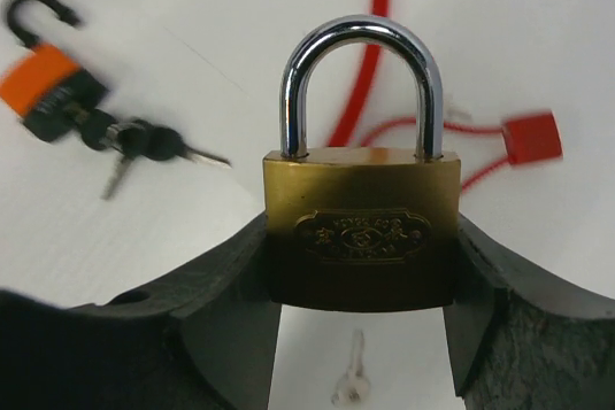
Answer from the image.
Jaw opening for the padlock at column 362, row 218, in centimetres? Number only.
4.8
How long does the padlock at column 362, row 218 measure from end to end, in centimetres? Number only.
7.3
Work out how far the padlock at column 362, row 218 is from the camera's viewpoint. Give it in centimetres. Number only.
10.9
Depth to the small key at column 166, row 146, please. Give it in centimetres. Number only.
27.0
